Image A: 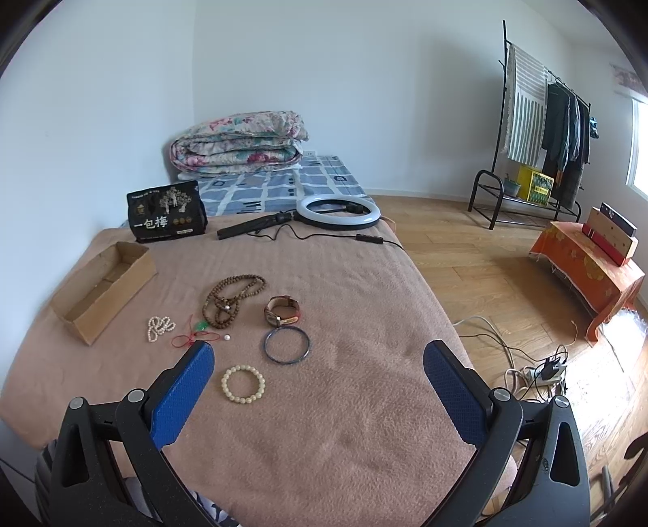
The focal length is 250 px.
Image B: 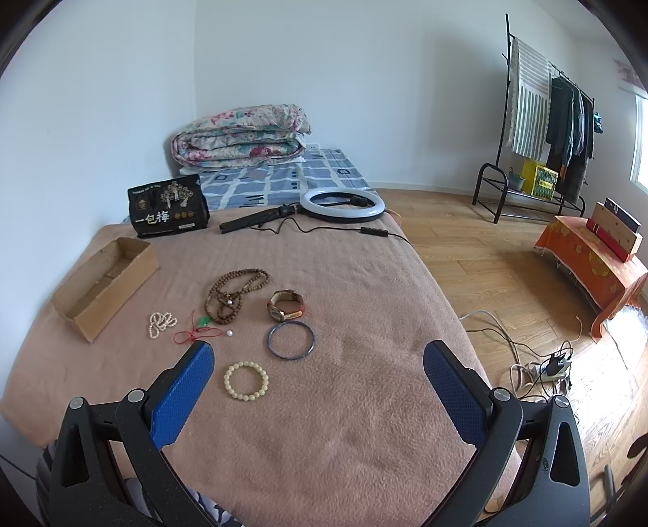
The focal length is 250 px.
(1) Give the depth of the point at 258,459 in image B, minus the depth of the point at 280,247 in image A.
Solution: -0.37 meters
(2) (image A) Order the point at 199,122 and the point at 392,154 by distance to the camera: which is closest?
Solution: the point at 199,122
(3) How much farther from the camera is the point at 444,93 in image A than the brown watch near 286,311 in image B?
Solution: 0.97 meters
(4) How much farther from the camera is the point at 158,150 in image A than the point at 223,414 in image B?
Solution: 0.75 meters
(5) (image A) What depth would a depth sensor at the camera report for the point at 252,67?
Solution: about 1.21 meters
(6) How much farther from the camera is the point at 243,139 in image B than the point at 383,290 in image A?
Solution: 0.66 meters
